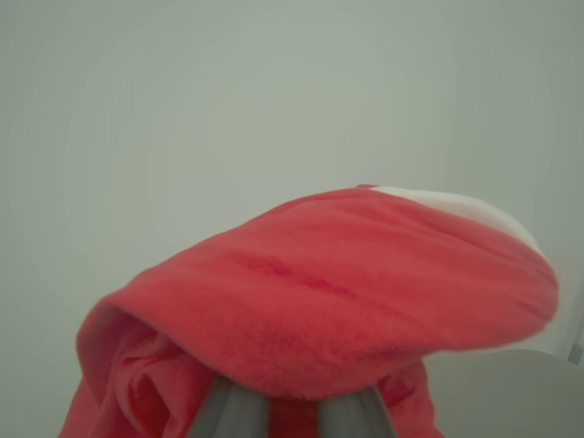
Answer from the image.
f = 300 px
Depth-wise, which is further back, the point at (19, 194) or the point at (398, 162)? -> The point at (398, 162).
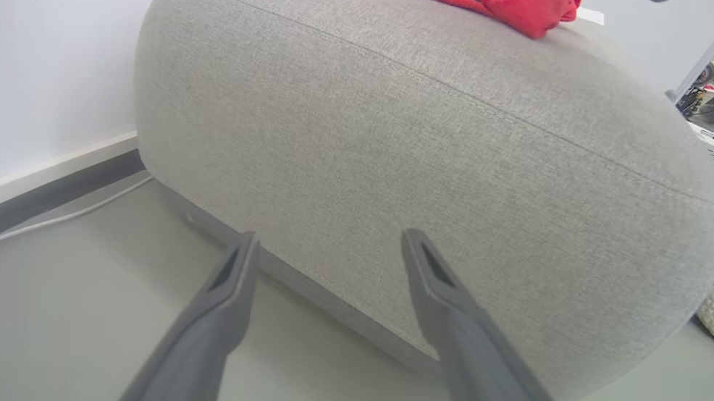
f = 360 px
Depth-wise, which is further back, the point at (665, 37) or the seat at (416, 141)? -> The point at (665, 37).
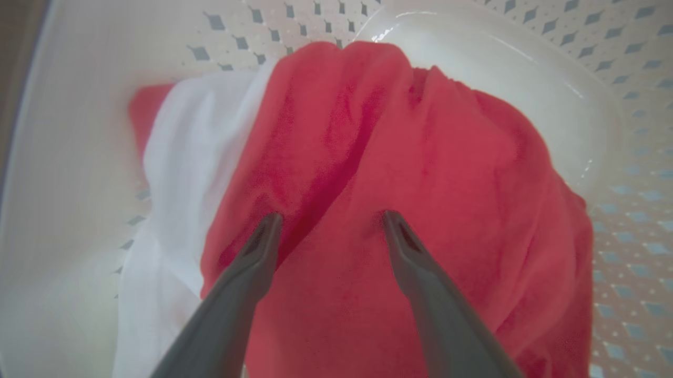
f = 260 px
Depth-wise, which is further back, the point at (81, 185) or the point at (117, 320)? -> The point at (117, 320).
